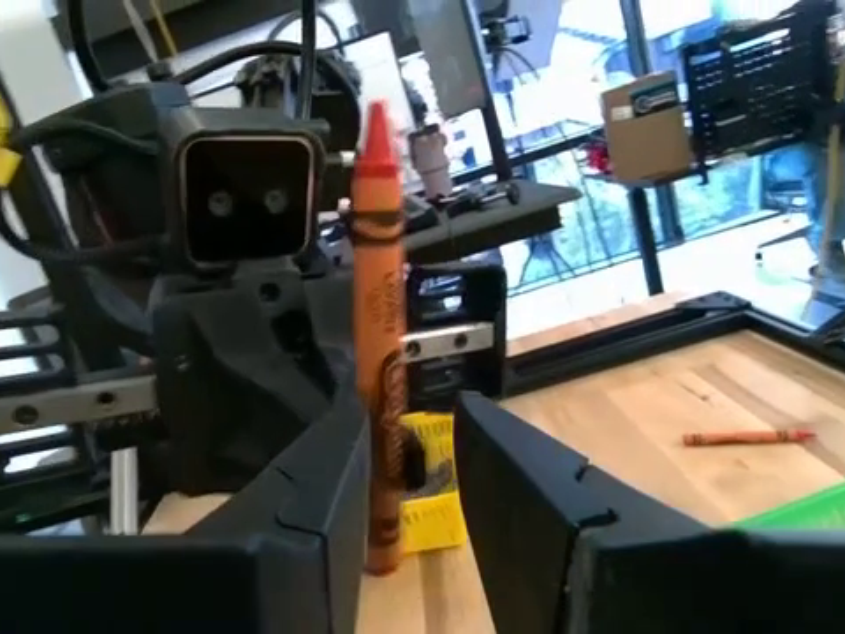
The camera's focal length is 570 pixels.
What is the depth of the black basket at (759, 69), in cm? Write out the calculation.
True size ≈ 51.3 cm
Opposite edges: (688, 108), (830, 66)
Size in the image = sqrt((830 - 688)^2 + (108 - 66)^2) = 148 px
Depth = focal length * true size / size in the image = 570 * 51.3 / 148 = 197.6 cm
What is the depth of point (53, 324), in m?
0.162
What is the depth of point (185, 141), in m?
0.173
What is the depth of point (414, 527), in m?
0.452
